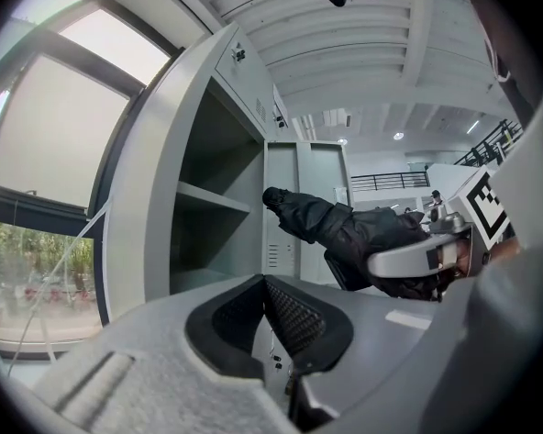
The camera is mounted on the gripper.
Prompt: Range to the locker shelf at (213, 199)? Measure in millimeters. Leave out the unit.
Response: 281

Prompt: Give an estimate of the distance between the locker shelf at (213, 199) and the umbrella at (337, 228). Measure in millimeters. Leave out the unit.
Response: 244

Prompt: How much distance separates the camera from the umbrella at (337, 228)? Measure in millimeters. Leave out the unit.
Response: 162

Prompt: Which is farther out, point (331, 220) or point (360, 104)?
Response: point (360, 104)

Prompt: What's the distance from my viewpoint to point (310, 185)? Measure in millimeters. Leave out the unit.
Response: 374

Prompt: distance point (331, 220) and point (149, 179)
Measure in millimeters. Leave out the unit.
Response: 222

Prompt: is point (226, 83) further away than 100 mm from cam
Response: yep

